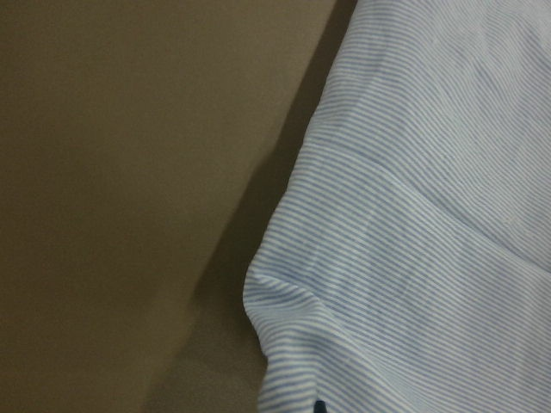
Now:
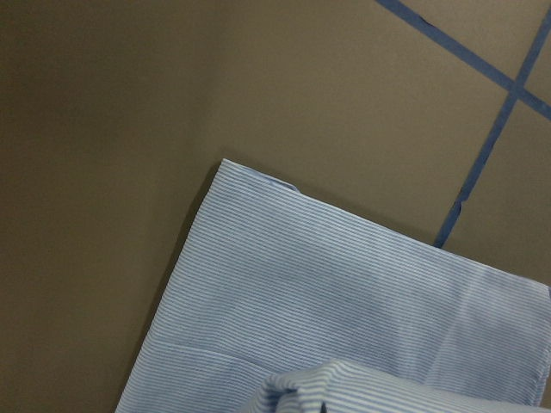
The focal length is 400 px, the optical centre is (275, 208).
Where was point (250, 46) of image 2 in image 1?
out of view
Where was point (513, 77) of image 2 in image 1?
out of view
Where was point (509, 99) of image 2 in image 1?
out of view
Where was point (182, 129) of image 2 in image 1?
out of view
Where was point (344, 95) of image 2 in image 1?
out of view
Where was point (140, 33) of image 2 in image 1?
out of view
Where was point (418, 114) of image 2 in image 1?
out of view
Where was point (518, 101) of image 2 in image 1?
out of view
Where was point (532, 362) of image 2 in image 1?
out of view
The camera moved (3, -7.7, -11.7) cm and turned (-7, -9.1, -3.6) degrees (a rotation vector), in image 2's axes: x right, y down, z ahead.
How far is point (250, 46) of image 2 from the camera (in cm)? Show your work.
Match in image 1: out of view, so can't triangulate
Depth by eye ≈ 28.0 cm
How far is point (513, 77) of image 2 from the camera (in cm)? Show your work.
Match in image 1: out of view, so can't triangulate
Depth by eye ≈ 32.4 cm
